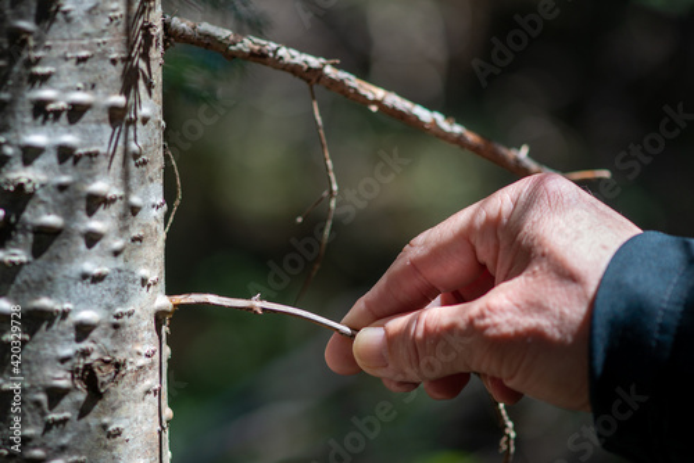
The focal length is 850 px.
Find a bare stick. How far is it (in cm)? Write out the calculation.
Position in the image: (347, 90)
Edge pixels: (164, 15), (601, 173)
Size in pixels = sqrt((601 - 164)^2 + (173 - 15)^2) = 465 px
True size ≈ 22.0 cm
Distance from the camera = focal length * true size / size in pixels = 850 * 22.0 / 465 = 40.2 cm
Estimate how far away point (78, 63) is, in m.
0.30
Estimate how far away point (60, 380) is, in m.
0.30
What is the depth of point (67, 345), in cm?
30.4
